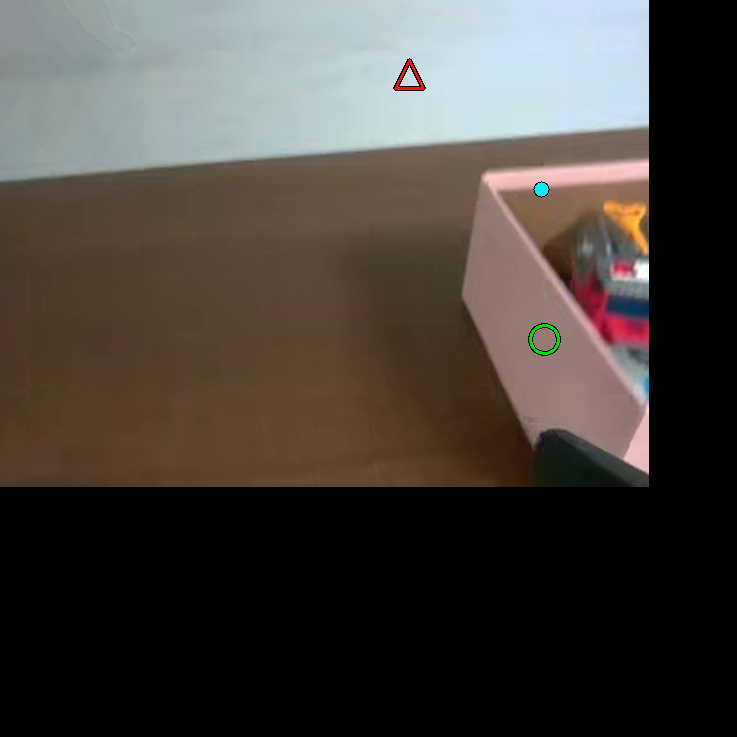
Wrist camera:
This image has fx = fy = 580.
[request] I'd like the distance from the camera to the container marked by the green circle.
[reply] 31.0 centimetres
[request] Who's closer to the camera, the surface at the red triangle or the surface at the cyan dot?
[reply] the surface at the cyan dot
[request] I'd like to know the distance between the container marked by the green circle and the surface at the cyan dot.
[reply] 11.6 centimetres
